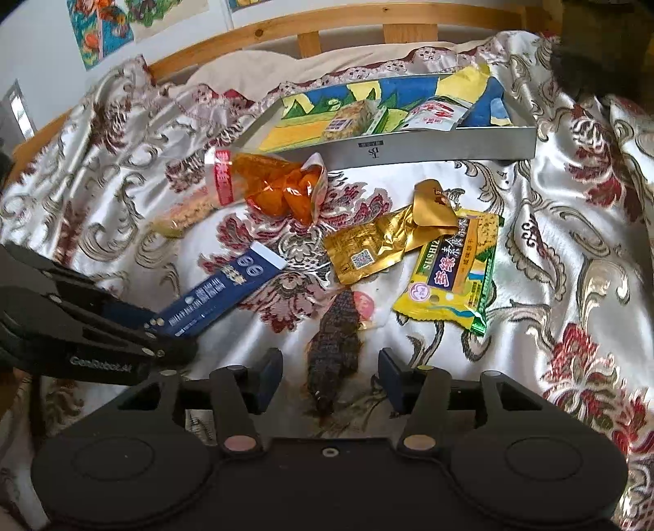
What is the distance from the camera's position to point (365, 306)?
0.617 feet

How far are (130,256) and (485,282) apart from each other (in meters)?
0.324

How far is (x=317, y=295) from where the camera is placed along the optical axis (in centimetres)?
20.8

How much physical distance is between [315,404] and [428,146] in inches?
9.41

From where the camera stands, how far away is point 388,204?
24.6 centimetres

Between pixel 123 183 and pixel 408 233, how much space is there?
37.9 cm

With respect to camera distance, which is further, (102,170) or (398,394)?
(102,170)

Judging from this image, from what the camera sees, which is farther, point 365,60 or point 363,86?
point 365,60

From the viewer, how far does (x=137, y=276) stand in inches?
9.84

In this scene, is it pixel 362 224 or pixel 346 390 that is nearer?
pixel 346 390

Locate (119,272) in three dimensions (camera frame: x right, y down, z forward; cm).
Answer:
(-21.7, -1.0, 26.1)

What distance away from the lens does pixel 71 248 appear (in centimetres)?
29.0

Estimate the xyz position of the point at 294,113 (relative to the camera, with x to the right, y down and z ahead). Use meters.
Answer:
(-0.063, -0.286, 0.461)

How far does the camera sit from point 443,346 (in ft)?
0.505

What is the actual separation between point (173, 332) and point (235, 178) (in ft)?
0.441

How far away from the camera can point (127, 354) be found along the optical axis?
0.113 m

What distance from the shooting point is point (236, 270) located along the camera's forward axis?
229mm

